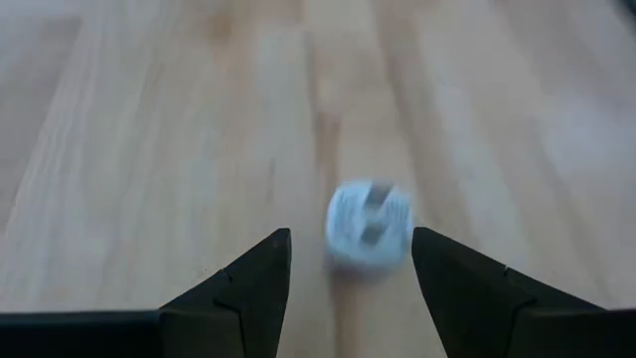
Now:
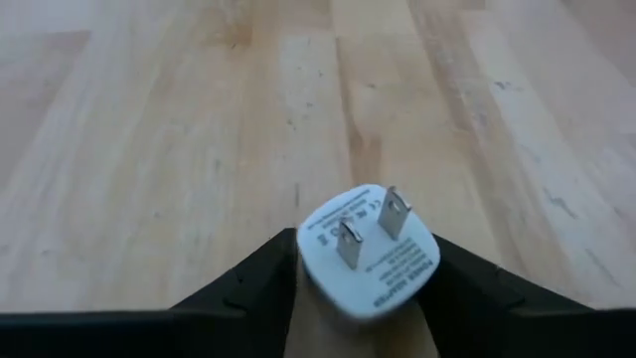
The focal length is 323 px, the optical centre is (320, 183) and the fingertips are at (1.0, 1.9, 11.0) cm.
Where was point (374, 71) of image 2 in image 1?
[337, 66]
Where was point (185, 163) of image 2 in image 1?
[178, 150]
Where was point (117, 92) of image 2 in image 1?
[113, 84]
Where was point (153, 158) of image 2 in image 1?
[150, 146]
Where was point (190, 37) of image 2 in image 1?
[176, 30]
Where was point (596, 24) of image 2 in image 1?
[517, 29]
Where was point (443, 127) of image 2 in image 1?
[390, 116]
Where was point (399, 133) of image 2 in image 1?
[355, 121]
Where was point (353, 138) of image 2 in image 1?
[317, 127]
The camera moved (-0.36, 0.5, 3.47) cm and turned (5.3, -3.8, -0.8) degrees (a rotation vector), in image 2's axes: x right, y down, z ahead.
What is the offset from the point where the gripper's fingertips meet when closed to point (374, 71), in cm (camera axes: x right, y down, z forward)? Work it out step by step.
In image 1: (337, 66)
Lens distortion: small
Corrected for the turn = (337, 66) rotated by (-5.3, 3.8, 0.8) degrees = (359, 99)
Disparity in y = 99 − 71 = 28 px
Pixels from centre = 99 − 183 = -84 px
Depth = (focal length × move down − pixels from centre × move ahead) / disparity = (323 × 0.5 − (-84) × 3.47) / 28 = (161.5 − (-291.48)) / 28 = 452.98 / 28 = 16.2 cm
Right of the camera = (x − centre x) × depth / focal length = (374 − 320) × 16.2 / 323 = 2.7 cm
Down from the camera = (y − centre y) × depth / focal length = (71 − 183) × 16.2 / 323 = -5.6 cm
Offset = (right, down, depth) − fingertips = (2.7, -5.6, 16.2) − (1.0, 1.9, 11.0) = (1.7, -7.5, 5.2) cm
Would closing now pinch that exact spot? no
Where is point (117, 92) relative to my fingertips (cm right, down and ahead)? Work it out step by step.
In image 1: (113, 84)
Lens distortion: small
Corrected for the turn = (113, 84) rotated by (-5.3, 3.8, 0.8) degrees = (147, 116)
Disparity in x = 147 − 117 = 30 px
Pixels from centre = 147 − 320 = -173 px
Depth = (focal length × move right − pixels from centre × move ahead) / disparity = (323 × (-0.36) − (-173) × 3.47) / 30 = (-116.28 − (-600.31)) / 30 = 484.03 / 30 = 16.1 cm
Right of the camera = (x − centre x) × depth / focal length = (117 − 320) × 16.1 / 323 = -10.1 cm
Down from the camera = (y − centre y) × depth / focal length = (92 − 183) × 16.1 / 323 = -4.5 cm
Offset = (right, down, depth) − fingertips = (-10.1, -4.5, 16.1) − (1.0, 1.9, 11.0) = (-11.1, -6.4, 5.1) cm
Would closing now pinch that exact spot? no
